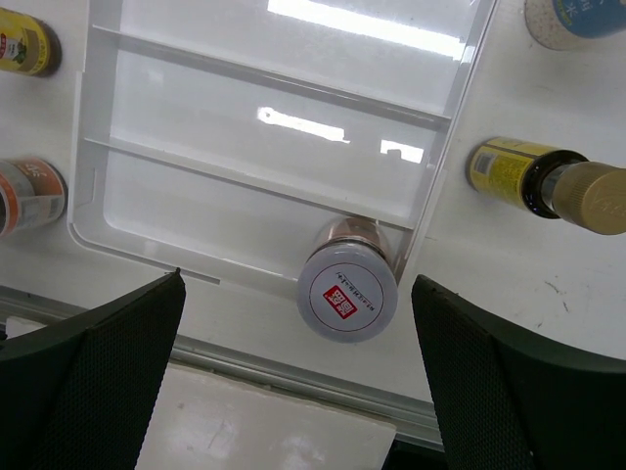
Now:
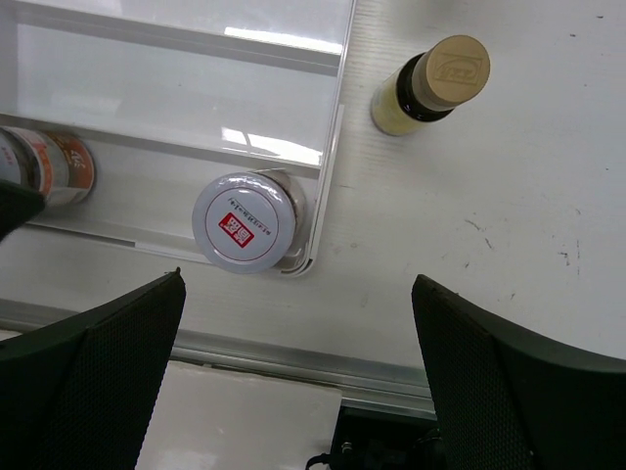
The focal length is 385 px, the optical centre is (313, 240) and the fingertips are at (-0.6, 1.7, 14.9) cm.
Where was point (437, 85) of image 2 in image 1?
[589, 215]
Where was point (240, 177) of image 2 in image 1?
[348, 249]
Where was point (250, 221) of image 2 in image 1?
[355, 296]
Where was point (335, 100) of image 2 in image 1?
[439, 164]
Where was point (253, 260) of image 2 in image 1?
[352, 332]
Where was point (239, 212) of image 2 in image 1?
[345, 286]
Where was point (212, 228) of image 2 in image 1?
[316, 297]
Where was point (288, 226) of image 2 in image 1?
[392, 304]
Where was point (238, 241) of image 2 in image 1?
[340, 312]
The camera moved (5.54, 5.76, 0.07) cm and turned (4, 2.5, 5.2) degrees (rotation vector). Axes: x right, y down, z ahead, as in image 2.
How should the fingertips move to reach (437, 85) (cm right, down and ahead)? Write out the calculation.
Match in image 1: (589, 215)
Lens distortion: small
With the camera's turn undone = (589, 215) rotated by (-4, -2.5, -5.2) degrees = (561, 219)
Parallax in y = 219 - 85 = 134 px
Pixels from centre = 219 - 240 = -21 px
Depth = (focal length * move down - pixels from centre * move ahead) / parallax = (385 * 5.76 - (-21) * 0.07) / 134 = (2217.6 - (-1.47)) / 134 = 2219.07 / 134 = 16.6 cm
Right of the camera = (x - centre x) * depth / focal length = (437 - 313) * 16.6 / 385 = 5.3 cm
Down from the camera = (y - centre y) * depth / focal length = (85 - 240) * 16.6 / 385 = -6.7 cm
Offset = (right, down, depth) - fingertips = (5.3, -6.7, 16.6) - (-0.6, 1.7, 14.9) = (5.9, -8.4, 1.7) cm
Between the fingers? no
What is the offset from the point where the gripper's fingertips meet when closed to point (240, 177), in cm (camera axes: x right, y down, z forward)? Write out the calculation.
Match in image 1: (348, 249)
Lens distortion: small
With the camera's turn undone = (348, 249) rotated by (-4, -2.5, -5.2) degrees = (333, 273)
Parallax in y = 273 - 177 = 96 px
Pixels from centre = 273 - 240 = 33 px
Depth = (focal length * move down - pixels from centre * move ahead) / parallax = (385 * 5.76 - 33 * 0.07) / 96 = (2217.6 - 2.31) / 96 = 2215.29 / 96 = 23.1 cm
Right of the camera = (x - centre x) * depth / focal length = (240 - 313) * 23.1 / 385 = -4.4 cm
Down from the camera = (y - centre y) * depth / focal length = (177 - 240) * 23.1 / 385 = -3.8 cm
Offset = (right, down, depth) - fingertips = (-4.4, -3.8, 23.1) - (-0.6, 1.7, 14.9) = (-3.8, -5.5, 8.2) cm
Between the fingers? no
